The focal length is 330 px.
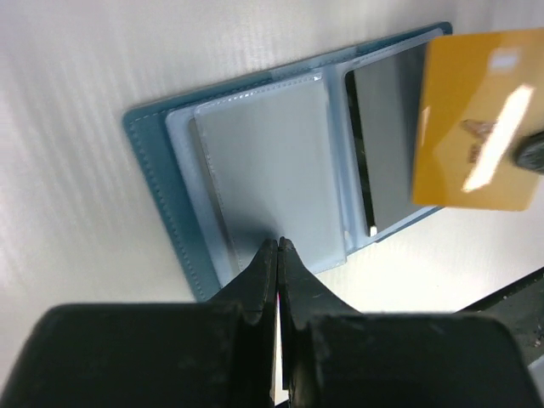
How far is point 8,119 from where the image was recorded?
10.2 centimetres

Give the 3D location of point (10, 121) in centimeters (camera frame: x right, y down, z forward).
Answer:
(-8.3, -2.6, 10.3)

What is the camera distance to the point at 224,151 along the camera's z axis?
0.436 feet

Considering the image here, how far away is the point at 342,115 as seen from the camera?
0.484 ft

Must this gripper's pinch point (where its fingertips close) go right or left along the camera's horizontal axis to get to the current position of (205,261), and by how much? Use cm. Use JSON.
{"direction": "left", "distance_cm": 3.2}

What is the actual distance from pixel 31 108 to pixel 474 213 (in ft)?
0.82

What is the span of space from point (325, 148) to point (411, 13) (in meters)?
0.08

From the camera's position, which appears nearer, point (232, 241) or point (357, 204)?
point (232, 241)

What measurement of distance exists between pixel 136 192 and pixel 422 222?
6.48 inches

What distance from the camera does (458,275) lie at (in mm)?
245

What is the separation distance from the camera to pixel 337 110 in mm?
146

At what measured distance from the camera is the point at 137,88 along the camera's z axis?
0.378 ft

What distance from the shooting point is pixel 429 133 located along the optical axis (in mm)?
156

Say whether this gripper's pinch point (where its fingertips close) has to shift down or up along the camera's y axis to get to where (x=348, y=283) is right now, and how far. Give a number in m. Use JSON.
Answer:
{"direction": "down", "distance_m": 0.027}

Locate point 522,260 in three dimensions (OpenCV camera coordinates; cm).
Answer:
(21.0, 4.8, 28.0)

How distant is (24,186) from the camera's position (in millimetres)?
110

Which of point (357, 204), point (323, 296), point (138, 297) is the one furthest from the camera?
point (357, 204)

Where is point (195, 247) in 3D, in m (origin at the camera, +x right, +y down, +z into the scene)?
(-0.034, 0.018, 0.142)

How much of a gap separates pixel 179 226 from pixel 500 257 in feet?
0.83

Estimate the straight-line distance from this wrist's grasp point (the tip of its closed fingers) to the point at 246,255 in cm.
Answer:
1.5

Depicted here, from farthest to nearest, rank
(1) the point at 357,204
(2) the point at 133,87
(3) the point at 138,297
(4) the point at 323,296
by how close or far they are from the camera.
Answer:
(1) the point at 357,204 → (3) the point at 138,297 → (2) the point at 133,87 → (4) the point at 323,296

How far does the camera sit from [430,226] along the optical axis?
0.21 meters

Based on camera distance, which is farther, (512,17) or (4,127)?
(512,17)

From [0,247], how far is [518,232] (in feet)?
1.06

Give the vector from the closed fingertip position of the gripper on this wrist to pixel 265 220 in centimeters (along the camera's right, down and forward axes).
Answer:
(-0.6, -1.2, 0.0)

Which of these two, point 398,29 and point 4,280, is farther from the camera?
point 398,29

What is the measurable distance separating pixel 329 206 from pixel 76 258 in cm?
10.9
